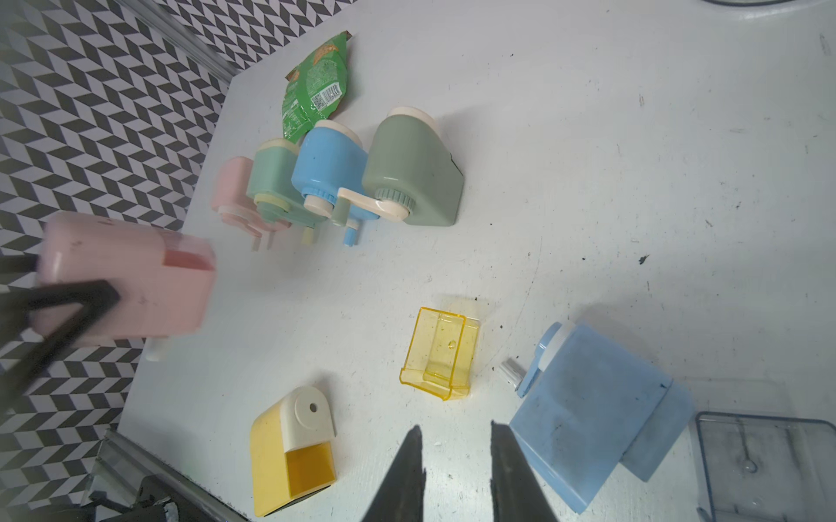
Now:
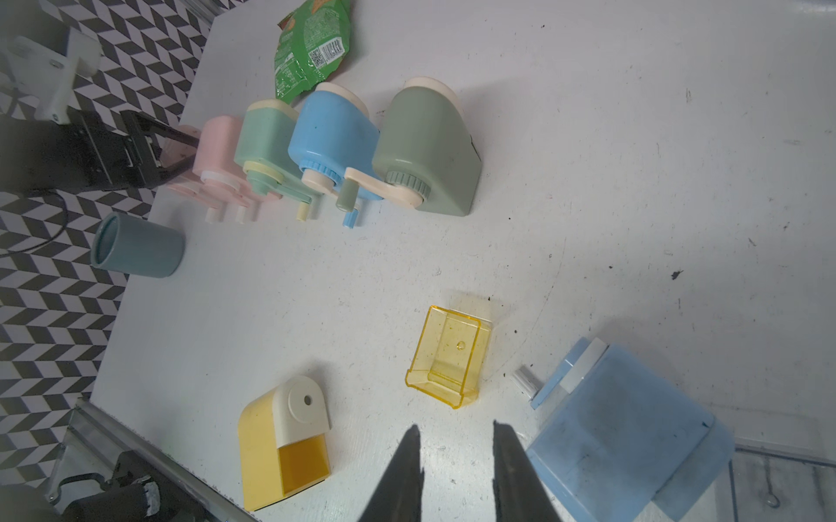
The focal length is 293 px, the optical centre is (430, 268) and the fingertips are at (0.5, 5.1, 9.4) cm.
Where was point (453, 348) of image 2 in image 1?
[445, 348]
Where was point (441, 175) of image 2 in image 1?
[424, 189]
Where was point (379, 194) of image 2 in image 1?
[370, 209]
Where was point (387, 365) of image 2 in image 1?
[386, 369]
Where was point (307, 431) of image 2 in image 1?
[313, 437]
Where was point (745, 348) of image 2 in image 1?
[712, 321]
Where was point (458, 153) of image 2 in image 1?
[438, 169]
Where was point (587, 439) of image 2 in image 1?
[559, 411]
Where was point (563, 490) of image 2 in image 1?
[539, 462]
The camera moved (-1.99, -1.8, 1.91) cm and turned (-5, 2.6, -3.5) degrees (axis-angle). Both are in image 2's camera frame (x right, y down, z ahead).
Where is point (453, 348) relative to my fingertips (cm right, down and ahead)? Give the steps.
In image 1: (445, 348)
Lens distortion: small
Without the rotation = (445, 348) rotated by (5, -2.6, 3.5) degrees = (427, 321)
Parallax in y = 321 - 348 = -27 px
Pixels from centre = 321 - 268 = 53 px
Depth = (focal length * move down - pixels from centre * move ahead) / parallax = (293 * (-1.8) - 53 * 1.91) / (-27) = (-527.4 - 101.23) / (-27) = -628.63 / (-27) = 23.3 cm
Right of the camera ≈ 1.8 cm
Down from the camera ≈ 5.9 cm
From the fingertips = (right, down, depth) - fingertips = (1.8, 5.9, 23.3) - (0.5, 5.1, 9.4) = (1.3, 0.8, 13.9) cm
Between the fingers? no
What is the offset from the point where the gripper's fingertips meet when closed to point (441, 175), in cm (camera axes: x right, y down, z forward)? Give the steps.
In image 1: (424, 189)
Lens distortion: small
Without the rotation = (424, 189) rotated by (5, -2.6, 3.5) degrees = (416, 160)
Parallax in x = 416 - 441 = -25 px
Pixels from centre = 416 - 430 = -14 px
Depth = (focal length * move right - pixels from centre * move ahead) / parallax = (293 * (-1.99) - (-14) * 1.91) / (-25) = (-583.07 - (-26.74)) / (-25) = -556.33 / (-25) = 22.3 cm
Right of the camera ≈ 0.8 cm
Down from the camera ≈ -6.6 cm
From the fingertips = (right, down, depth) - fingertips = (0.8, -6.6, 22.3) - (0.5, 5.1, 9.4) = (0.3, -11.7, 12.9) cm
Between the fingers? no
